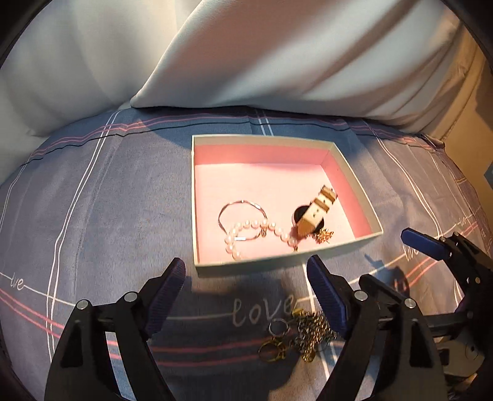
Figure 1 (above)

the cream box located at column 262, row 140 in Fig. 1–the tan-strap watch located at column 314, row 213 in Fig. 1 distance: 11 centimetres.
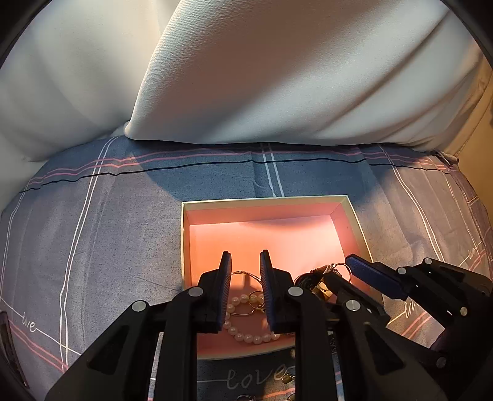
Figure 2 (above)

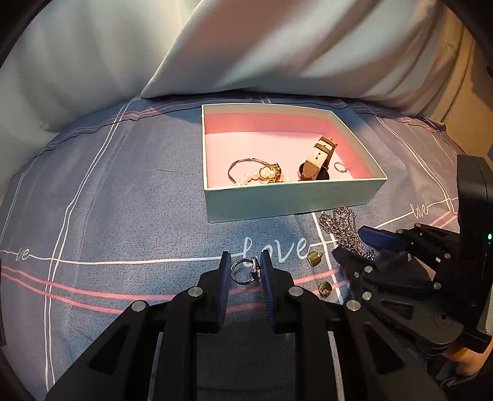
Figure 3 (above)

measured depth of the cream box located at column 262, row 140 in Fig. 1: 22 centimetres.
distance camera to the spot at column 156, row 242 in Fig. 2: 21 centimetres.
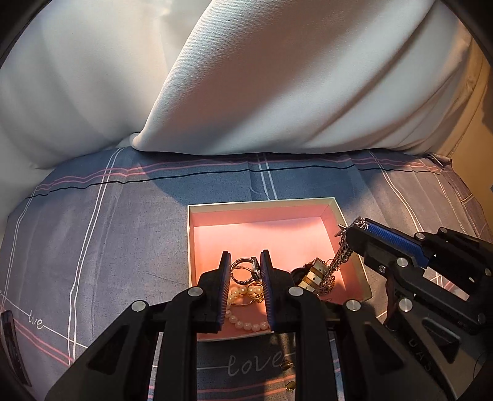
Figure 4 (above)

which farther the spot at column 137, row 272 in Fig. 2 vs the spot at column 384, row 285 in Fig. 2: The spot at column 137, row 272 in Fig. 2.
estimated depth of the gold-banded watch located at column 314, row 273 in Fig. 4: 17 centimetres.
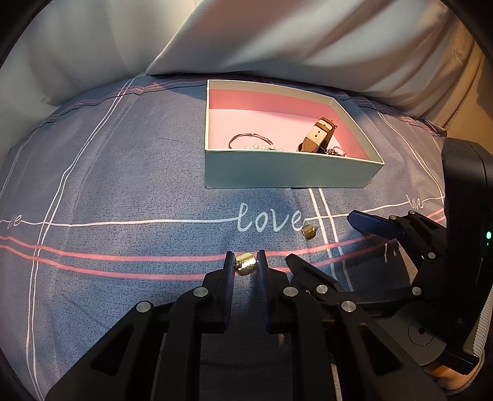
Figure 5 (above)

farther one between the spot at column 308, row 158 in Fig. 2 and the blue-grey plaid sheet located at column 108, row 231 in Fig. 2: The spot at column 308, row 158 in Fig. 2.
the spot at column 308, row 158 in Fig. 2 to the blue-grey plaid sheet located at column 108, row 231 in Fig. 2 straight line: 33 centimetres.
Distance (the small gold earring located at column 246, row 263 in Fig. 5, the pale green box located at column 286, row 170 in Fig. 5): 9 centimetres.
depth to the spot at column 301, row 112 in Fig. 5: 27 centimetres.
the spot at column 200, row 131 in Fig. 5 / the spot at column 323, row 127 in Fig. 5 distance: 14 centimetres.
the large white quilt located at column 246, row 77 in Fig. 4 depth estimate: 13 centimetres.
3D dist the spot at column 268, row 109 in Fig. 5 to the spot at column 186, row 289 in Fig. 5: 26 centimetres.
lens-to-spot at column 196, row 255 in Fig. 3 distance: 15 centimetres.
